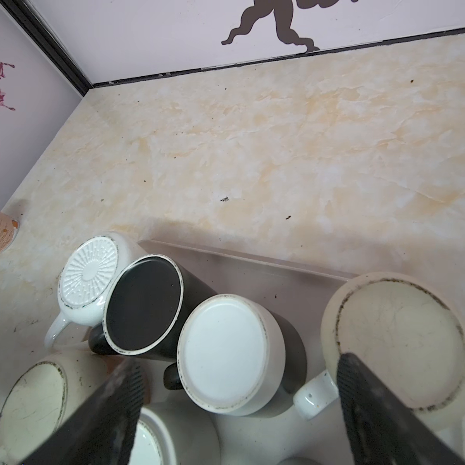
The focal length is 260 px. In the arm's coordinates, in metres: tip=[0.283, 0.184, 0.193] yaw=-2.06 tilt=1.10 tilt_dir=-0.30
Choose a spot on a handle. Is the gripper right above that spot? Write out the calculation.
Handle: at (317, 393)
Spot straight below the gripper: (289, 388)
Offset right in the image ~ 0.018 m
Offset up in the image ~ -0.003 m
Image right, in the arm's axes = (cos(yaw), sin(yaw)) = (cos(-2.06), sin(-2.06)) = (-0.470, -0.883)
Image up, in the arm's axes = (-sin(yaw), cos(yaw)) = (0.883, -0.470)
Move = offset right * image right + offset up * image up = 0.018 * (-0.470, -0.883) + (-0.003) * (0.883, -0.470) = (-0.011, -0.014) m
Goal = tip + move = (0.283, 0.184) + (-0.011, -0.014) = (0.272, 0.170) m
Length of the move = sqrt((-0.011)**2 + (-0.014)**2) = 0.018 m
Lined up (within 0.02 m)? 0.018 < 0.02, so yes
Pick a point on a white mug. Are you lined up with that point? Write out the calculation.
White mug: at (387, 320)
Spot straight below the gripper: (289, 388)
Offset right in the image ~ 0.068 m
Offset up in the image ~ 0.029 m
Image right, in the arm's axes = (cos(yaw), sin(yaw)) = (cos(-2.06), sin(-2.06)) = (-0.470, -0.883)
Image up, in the arm's axes = (-sin(yaw), cos(yaw)) = (0.883, -0.470)
Move = offset right * image right + offset up * image up = 0.068 * (-0.470, -0.883) + 0.029 * (0.883, -0.470) = (-0.006, -0.074) m
Goal = tip + move = (0.283, 0.184) + (-0.006, -0.074) = (0.277, 0.110) m
Length of the move = sqrt((-0.006)**2 + (-0.074)**2) = 0.074 m
Lined up (within 0.02 m)? 0.074 >= 0.02, so no
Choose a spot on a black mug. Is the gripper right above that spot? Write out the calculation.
Black mug: at (157, 293)
Spot straight below the gripper: (289, 388)
Offset right in the image ~ -0.100 m
Offset up in the image ~ 0.066 m
Image right, in the arm's axes = (cos(yaw), sin(yaw)) = (cos(-2.06), sin(-2.06)) = (-0.470, -0.883)
Image up, in the arm's axes = (-sin(yaw), cos(yaw)) = (0.883, -0.470)
Move = offset right * image right + offset up * image up = -0.100 * (-0.470, -0.883) + 0.066 * (0.883, -0.470) = (0.105, 0.057) m
Goal = tip + move = (0.283, 0.184) + (0.105, 0.057) = (0.388, 0.241) m
Length of the move = sqrt(0.105**2 + 0.057**2) = 0.119 m
Lined up (within 0.02 m)? 0.119 >= 0.02, so no
